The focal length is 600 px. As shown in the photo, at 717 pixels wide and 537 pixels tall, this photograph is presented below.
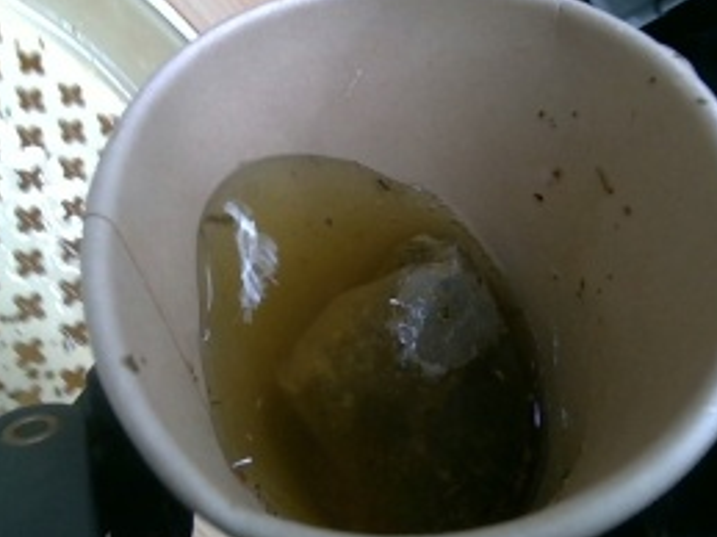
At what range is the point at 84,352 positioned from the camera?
0.490 feet

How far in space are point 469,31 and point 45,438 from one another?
0.08 meters

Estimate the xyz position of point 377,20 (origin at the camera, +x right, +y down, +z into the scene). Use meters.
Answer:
(0.003, -0.039, 0.093)

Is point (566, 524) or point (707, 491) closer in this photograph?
point (566, 524)

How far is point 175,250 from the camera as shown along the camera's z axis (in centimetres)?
8.8

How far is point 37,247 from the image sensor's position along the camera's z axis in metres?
0.15

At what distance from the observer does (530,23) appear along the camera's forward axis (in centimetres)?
9.0

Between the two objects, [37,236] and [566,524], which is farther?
[37,236]

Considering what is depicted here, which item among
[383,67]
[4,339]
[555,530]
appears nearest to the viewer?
[555,530]

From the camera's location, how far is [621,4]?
67.98 inches

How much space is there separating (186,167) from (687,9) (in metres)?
1.83

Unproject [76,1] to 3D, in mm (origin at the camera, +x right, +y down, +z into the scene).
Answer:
(-76, -72, 158)

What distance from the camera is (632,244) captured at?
8.8cm

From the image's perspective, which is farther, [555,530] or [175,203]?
[175,203]

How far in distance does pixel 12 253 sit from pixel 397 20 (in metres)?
0.11

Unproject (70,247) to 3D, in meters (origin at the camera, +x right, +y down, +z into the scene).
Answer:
(-0.075, -0.005, 0.154)

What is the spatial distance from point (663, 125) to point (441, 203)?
49mm

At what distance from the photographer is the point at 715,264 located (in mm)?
72

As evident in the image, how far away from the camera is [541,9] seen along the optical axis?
0.09 meters

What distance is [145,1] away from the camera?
15.9 centimetres

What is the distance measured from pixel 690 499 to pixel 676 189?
3.9cm

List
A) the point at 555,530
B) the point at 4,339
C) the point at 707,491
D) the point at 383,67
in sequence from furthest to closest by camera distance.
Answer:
the point at 4,339, the point at 383,67, the point at 707,491, the point at 555,530
